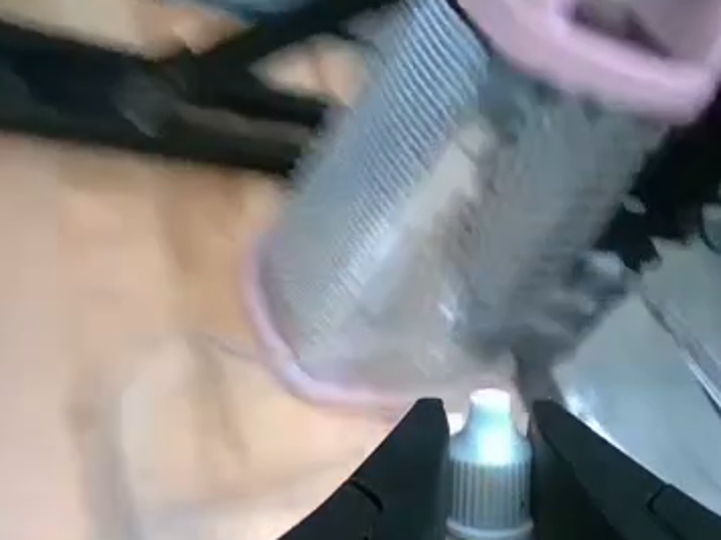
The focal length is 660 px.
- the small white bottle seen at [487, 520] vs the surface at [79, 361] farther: surface at [79, 361]
